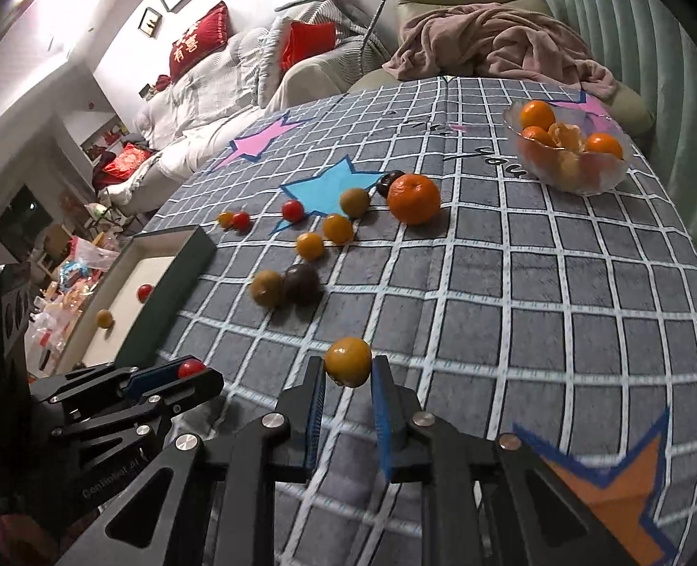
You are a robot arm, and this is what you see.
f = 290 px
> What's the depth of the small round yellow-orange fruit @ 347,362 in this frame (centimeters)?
11.1
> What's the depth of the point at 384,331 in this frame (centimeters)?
16.3
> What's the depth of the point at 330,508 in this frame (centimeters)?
10.8
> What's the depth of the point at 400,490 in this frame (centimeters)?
10.6
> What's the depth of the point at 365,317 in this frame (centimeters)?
17.3
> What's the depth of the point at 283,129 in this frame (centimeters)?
48.1
